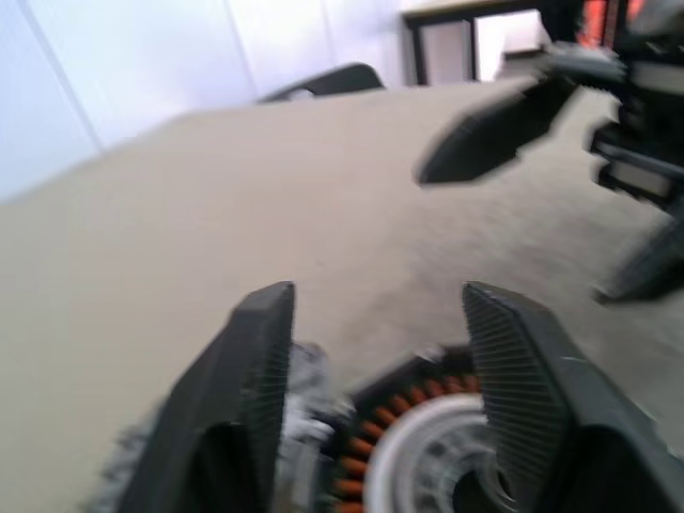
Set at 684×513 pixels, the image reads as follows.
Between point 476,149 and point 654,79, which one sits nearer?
point 654,79

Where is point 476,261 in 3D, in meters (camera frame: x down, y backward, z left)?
(0.000, -0.228, -0.075)

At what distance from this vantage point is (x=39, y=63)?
0.538 metres

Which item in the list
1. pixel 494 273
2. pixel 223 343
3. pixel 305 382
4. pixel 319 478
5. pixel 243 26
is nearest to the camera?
pixel 223 343

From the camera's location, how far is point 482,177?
0.182 m

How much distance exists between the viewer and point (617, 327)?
6.67 inches

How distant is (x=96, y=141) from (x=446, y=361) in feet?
2.144

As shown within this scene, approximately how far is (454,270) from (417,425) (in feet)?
0.367

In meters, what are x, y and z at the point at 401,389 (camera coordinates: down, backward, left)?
(0.044, -0.141, -0.021)

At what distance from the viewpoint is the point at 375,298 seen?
0.712ft

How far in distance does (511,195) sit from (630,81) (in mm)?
136

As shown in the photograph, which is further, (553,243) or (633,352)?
(553,243)

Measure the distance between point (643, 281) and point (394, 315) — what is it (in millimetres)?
111

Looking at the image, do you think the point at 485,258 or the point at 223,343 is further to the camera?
the point at 485,258

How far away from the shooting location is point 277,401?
7.8 cm

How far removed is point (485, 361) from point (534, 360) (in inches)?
0.98

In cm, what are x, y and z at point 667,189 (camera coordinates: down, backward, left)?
(-2.6, -14.7, -11.9)

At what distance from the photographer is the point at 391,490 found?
11.7 centimetres

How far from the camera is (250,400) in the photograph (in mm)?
65

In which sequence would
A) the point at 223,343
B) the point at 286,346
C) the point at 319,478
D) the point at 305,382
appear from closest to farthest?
the point at 223,343 → the point at 286,346 → the point at 319,478 → the point at 305,382

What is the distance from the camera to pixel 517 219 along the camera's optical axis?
254mm

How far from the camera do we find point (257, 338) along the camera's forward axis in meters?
0.075

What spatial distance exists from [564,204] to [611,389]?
226 mm
